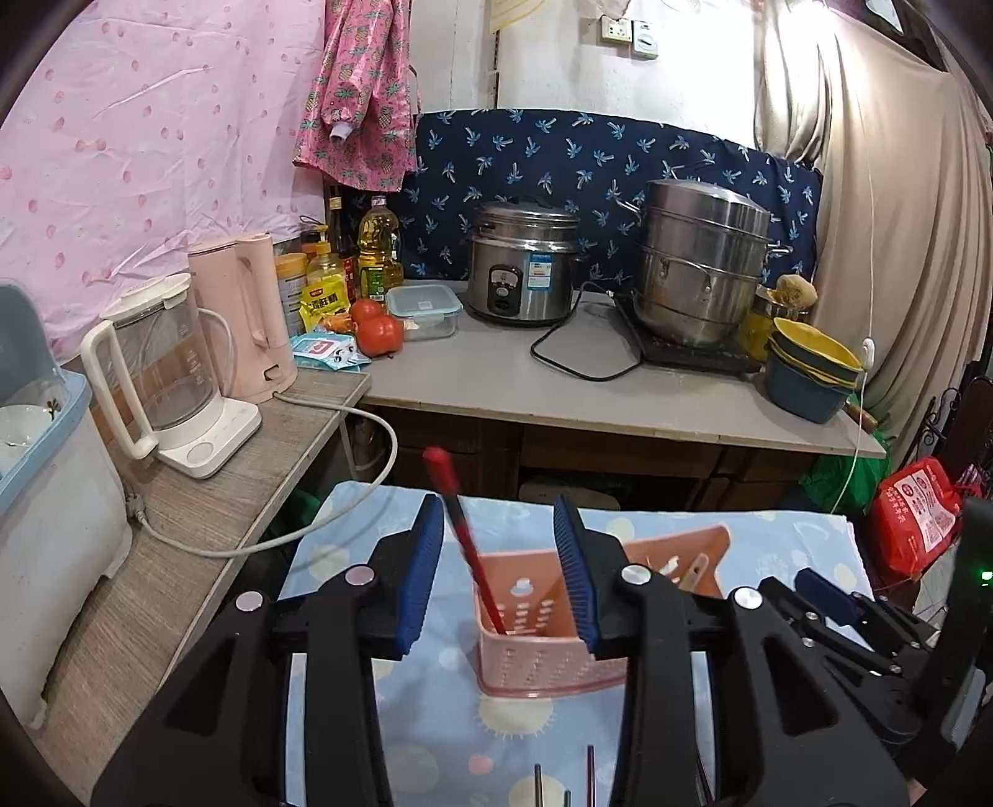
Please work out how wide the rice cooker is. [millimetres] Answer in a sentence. It measures about 227mm.
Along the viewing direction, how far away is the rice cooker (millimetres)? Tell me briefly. Estimated at 741mm.
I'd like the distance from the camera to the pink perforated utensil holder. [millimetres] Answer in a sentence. It's 179mm away.
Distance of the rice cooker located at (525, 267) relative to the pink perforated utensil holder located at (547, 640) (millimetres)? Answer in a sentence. I'd say 693mm.
